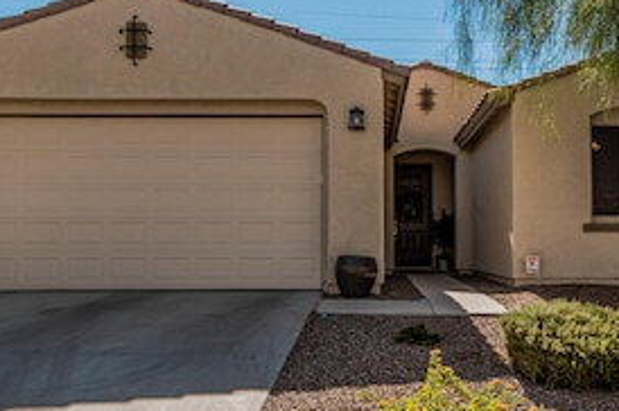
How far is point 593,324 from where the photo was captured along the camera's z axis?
4822 millimetres

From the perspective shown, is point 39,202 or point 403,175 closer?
point 39,202

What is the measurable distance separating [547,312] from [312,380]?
77.5 inches

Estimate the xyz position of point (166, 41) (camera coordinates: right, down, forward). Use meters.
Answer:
(-2.05, -2.40, 10.11)

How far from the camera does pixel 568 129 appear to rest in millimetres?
10169

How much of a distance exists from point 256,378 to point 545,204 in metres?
6.75

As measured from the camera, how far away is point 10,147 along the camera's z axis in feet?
35.2

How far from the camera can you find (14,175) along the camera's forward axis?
10.7 m

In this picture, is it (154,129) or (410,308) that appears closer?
(410,308)

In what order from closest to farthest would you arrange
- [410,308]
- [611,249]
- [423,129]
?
1. [410,308]
2. [611,249]
3. [423,129]

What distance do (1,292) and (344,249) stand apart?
518 cm

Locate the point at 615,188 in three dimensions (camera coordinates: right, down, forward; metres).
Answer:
(5.09, -0.28, 10.27)

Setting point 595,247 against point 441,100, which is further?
point 441,100

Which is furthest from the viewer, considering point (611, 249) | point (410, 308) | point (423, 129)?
point (423, 129)

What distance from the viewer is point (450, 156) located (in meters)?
15.7

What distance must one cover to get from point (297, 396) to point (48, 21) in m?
7.87

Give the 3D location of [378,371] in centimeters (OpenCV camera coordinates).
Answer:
(58, 137, 527)

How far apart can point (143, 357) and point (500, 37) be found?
4873 millimetres

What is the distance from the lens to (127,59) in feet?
33.3

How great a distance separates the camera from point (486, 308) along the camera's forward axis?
8.28 meters

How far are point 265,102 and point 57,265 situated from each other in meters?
4.02

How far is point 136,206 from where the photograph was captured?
34.3 feet

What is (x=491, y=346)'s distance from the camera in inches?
239
